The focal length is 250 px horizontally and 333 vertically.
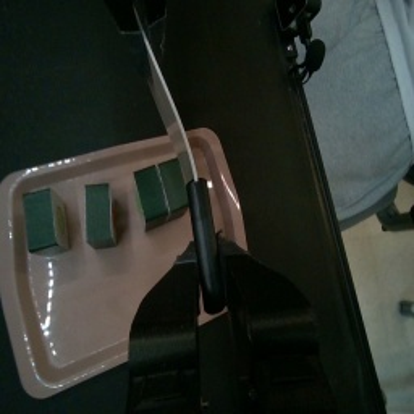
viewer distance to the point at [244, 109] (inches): 12.5
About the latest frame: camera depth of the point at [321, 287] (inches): 12.1
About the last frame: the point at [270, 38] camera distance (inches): 13.5
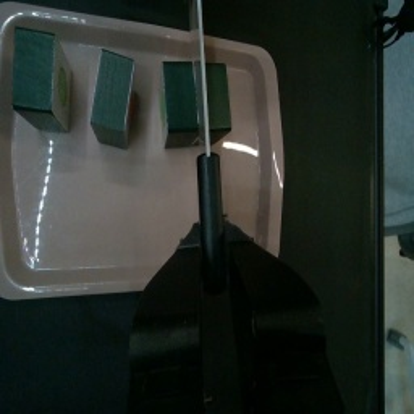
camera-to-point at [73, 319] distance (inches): 6.7
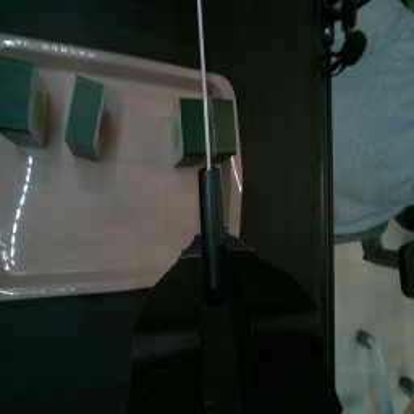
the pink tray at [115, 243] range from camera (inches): 7.9
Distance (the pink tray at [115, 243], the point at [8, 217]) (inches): 2.8
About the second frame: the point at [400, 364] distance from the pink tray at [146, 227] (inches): 56.2
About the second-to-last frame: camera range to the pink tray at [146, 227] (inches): 7.2
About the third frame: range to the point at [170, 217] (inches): 8.5
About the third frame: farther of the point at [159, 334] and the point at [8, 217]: point at [8, 217]
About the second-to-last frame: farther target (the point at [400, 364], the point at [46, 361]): point at [400, 364]
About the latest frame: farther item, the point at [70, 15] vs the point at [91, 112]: point at [70, 15]
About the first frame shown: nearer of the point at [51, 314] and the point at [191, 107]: point at [51, 314]
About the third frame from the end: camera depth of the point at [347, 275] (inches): 12.7
